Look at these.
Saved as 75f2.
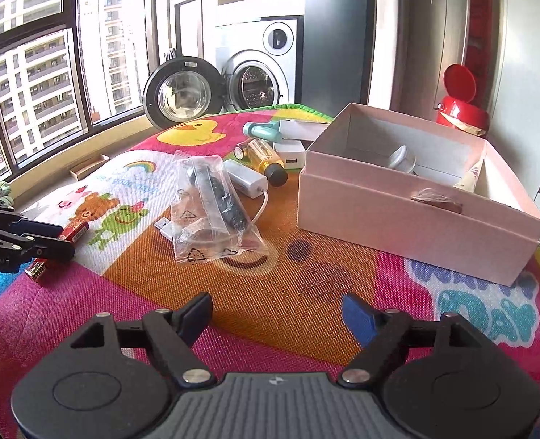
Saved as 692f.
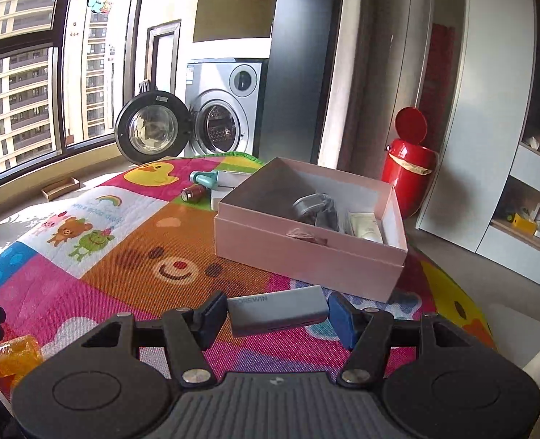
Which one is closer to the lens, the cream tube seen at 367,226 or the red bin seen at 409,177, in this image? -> the cream tube
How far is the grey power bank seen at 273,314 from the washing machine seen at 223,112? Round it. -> 162 cm
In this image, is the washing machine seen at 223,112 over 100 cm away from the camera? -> yep
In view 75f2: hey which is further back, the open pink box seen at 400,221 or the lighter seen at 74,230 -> the lighter
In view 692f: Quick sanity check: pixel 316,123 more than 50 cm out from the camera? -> yep
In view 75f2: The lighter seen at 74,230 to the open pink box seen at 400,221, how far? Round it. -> 28 cm
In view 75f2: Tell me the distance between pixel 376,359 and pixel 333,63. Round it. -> 128 cm
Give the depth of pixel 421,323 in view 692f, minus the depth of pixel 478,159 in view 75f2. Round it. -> -20 cm
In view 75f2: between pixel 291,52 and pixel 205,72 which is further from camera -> pixel 205,72
